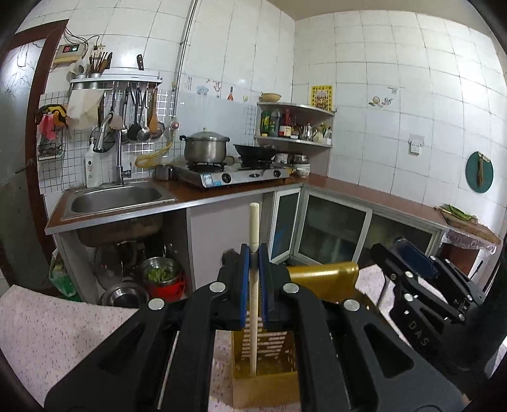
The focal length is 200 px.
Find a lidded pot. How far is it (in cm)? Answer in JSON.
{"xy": [204, 147], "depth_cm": 99.6}
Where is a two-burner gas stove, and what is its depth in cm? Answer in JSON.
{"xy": [234, 174], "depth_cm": 103.0}
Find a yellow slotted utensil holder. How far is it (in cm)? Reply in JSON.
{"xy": [265, 345], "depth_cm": 19.1}
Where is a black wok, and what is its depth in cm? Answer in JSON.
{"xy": [257, 152], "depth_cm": 129.0}
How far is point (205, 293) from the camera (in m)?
0.07
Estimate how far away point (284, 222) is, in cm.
139.5
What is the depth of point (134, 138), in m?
0.92
